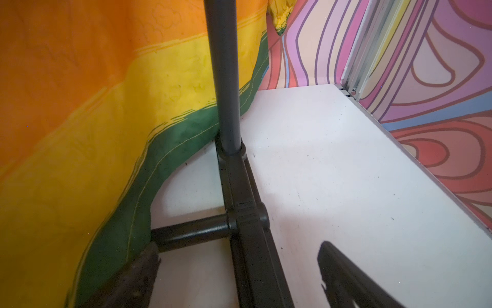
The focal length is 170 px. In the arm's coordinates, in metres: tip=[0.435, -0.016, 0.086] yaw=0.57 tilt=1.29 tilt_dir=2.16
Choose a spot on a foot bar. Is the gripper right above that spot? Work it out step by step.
Foot bar: pixel (239, 267)
Spot straight below the gripper: (240, 277)
Offset right in the image: about -0.001 m
Offset up in the image: about 0.006 m
Image right, in the arm's axes = (cos(yaw), sin(yaw)) = (cos(0.57), sin(0.57)) = (0.842, 0.540)
Image up, in the arm's axes = (-sin(yaw), cos(yaw)) = (-0.540, 0.842)
Move = offset right * image right + offset up * image up = -0.001 * (0.842, 0.540) + 0.006 * (-0.540, 0.842) = (-0.004, 0.005) m
Goal = tip + move = (0.435, -0.016) + (-0.004, 0.005) = (0.431, -0.011) m
Distance to move = sqrt((-0.004)^2 + 0.005^2) = 0.006 m
Lined up (within 0.02 m)? 0.006 < 0.02, so yes
